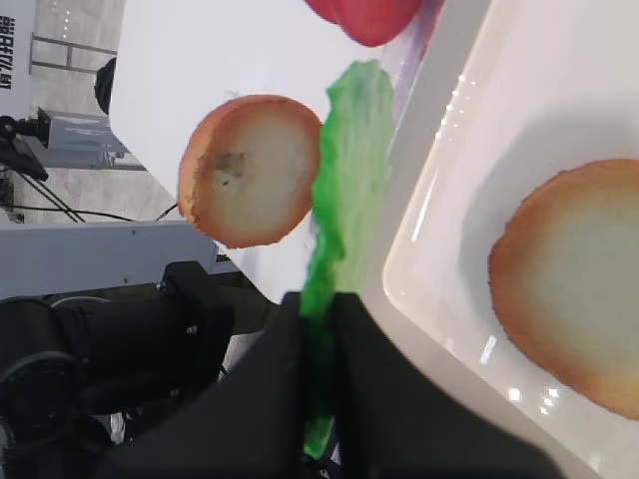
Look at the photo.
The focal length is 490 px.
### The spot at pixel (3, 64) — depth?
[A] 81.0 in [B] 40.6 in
B

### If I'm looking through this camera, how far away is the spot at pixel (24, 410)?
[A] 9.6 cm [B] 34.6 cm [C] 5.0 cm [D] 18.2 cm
B

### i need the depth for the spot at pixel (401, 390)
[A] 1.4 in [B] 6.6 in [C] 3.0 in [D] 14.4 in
C

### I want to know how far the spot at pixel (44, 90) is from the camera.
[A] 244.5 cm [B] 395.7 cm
B

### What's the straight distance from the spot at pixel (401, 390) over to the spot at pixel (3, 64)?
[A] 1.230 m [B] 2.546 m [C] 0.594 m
A

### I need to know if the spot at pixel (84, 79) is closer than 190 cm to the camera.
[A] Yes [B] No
B

